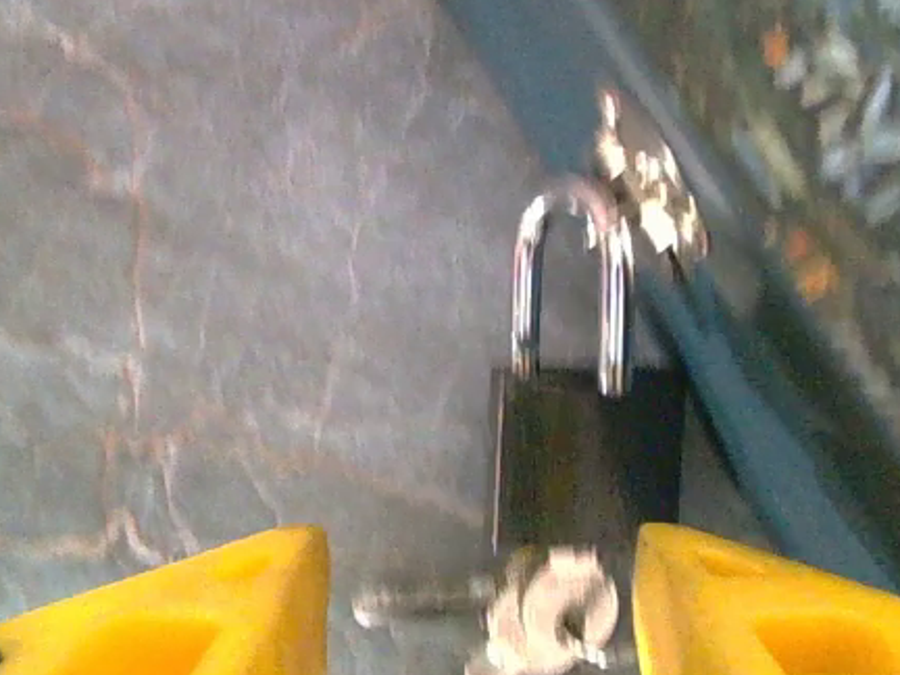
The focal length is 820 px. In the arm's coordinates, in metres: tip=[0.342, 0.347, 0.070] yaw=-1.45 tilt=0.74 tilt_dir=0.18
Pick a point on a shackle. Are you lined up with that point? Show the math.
Shackle: pixel (601, 217)
Going straight down, the gripper lands at: (499, 542)
Offset right in the picture ≈ 0.015 m
Offset up in the picture ≈ 0.042 m
Picture right, in the arm's axes = (cos(yaw), sin(yaw)) = (cos(-1.45), sin(-1.45)) = (0.121, -0.993)
Picture up, in the arm's axes = (-sin(yaw), cos(yaw)) = (0.993, 0.121)
Move = offset right * picture right + offset up * picture up = 0.015 * (0.121, -0.993) + 0.042 * (0.993, 0.121) = (0.044, -0.010) m
New position = tip + move = (0.342, 0.347) + (0.044, -0.010) = (0.386, 0.337) m
Length of the move = sqrt(0.044^2 + (-0.010)^2) = 0.045 m
Lined up (within 0.02 m)? 0.045 >= 0.02, so no
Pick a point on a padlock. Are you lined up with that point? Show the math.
Padlock: pixel (586, 467)
Going straight down, the gripper lands at: (499, 542)
Offset right in the picture ≈ 0.014 m
Offset up in the picture ≈ 0.011 m
Picture right, in the arm's axes = (cos(yaw), sin(yaw)) = (cos(-1.45), sin(-1.45)) = (0.121, -0.993)
Picture up, in the arm's axes = (-sin(yaw), cos(yaw)) = (0.993, 0.121)
Move = offset right * picture right + offset up * picture up = 0.014 * (0.121, -0.993) + 0.011 * (0.993, 0.121) = (0.013, -0.013) m
New position = tip + move = (0.342, 0.347) + (0.013, -0.013) = (0.355, 0.334) m
Length of the move = sqrt(0.013^2 + (-0.013)^2) = 0.018 m
Lined up (within 0.02 m)? 0.018 < 0.02, so yes
